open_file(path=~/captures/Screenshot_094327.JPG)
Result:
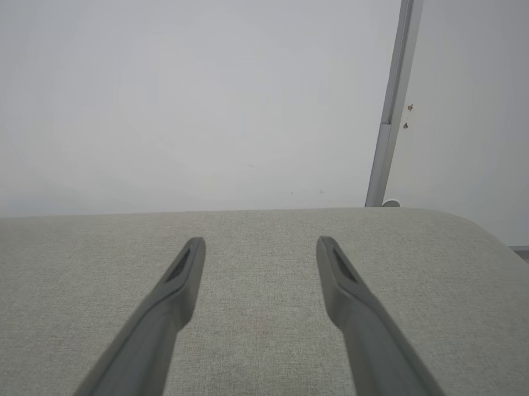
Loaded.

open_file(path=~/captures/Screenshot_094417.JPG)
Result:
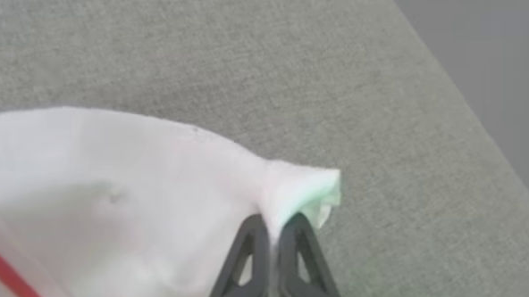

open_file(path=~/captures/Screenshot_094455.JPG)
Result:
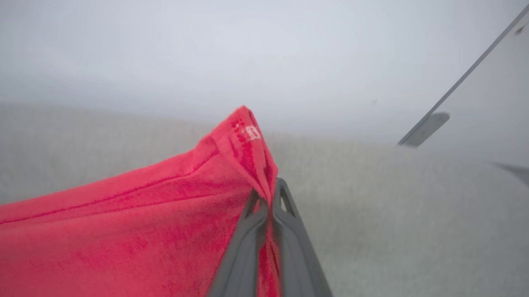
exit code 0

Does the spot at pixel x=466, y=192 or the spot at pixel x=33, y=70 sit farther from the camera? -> the spot at pixel x=33, y=70
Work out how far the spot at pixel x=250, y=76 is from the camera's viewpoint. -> approximately 35.1 cm
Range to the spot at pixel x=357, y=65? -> approximately 31.6 cm
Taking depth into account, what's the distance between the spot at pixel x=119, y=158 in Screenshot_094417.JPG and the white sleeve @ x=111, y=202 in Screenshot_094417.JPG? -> approximately 1.4 cm
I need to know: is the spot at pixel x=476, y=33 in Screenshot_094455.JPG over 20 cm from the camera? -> yes
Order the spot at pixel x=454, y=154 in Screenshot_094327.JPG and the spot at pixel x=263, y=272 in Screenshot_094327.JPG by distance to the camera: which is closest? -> the spot at pixel x=263, y=272 in Screenshot_094327.JPG
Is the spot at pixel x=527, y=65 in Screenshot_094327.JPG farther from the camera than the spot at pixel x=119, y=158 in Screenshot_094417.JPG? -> yes
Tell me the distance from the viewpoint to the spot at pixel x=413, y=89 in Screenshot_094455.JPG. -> approximately 34.3 cm
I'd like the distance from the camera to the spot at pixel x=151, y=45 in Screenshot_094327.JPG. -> approximately 45.7 cm
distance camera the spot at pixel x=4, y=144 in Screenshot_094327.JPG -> approximately 51.3 cm
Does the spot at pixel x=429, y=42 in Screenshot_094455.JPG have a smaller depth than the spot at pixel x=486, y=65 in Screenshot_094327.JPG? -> yes
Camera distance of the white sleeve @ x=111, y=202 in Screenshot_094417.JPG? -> approximately 12.9 cm
